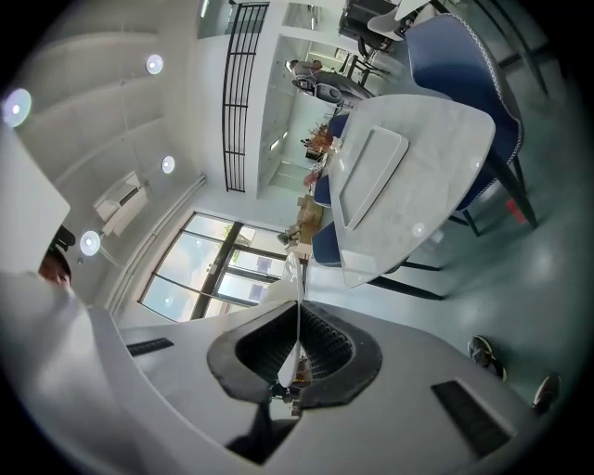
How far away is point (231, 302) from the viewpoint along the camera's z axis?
3.123 meters

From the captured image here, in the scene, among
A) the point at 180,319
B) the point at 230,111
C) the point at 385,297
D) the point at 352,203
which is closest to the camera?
the point at 352,203

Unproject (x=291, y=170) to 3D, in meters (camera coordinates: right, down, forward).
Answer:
(-0.328, -3.223, 6.798)

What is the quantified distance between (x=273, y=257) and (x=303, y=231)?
4.002 feet

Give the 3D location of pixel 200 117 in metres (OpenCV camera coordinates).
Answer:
(-2.980, -3.556, 3.033)

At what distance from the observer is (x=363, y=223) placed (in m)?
0.483

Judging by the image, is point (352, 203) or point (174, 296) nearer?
point (352, 203)

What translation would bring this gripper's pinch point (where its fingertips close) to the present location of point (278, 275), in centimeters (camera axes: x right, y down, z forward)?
(-54.3, 113.0, 375.3)

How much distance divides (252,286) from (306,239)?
191.3 cm

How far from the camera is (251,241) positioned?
4328 millimetres

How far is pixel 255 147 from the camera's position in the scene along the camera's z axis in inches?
152.01

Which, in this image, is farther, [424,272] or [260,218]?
[260,218]

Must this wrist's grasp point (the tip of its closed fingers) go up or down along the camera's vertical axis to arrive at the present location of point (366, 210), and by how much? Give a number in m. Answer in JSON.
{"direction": "up", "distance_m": 0.134}

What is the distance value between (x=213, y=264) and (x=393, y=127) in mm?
4380

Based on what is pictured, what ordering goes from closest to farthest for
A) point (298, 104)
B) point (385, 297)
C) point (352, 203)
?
point (352, 203)
point (385, 297)
point (298, 104)

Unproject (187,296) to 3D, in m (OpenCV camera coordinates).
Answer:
(-2.839, 1.626, 2.886)

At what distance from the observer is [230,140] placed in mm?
3759

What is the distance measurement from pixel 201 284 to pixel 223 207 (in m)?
2.681

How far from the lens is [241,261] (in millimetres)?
3854

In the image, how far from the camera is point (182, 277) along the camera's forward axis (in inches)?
122.01

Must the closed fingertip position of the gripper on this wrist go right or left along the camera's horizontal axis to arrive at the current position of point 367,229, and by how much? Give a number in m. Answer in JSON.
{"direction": "right", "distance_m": 0.241}

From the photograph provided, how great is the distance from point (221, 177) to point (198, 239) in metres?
2.489

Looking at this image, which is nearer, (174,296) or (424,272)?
(424,272)

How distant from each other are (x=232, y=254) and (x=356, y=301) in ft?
11.716

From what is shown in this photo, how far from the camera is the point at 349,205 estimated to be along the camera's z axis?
0.605m

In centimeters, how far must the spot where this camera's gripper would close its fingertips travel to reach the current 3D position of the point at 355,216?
45.1

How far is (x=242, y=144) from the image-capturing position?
3.857 m
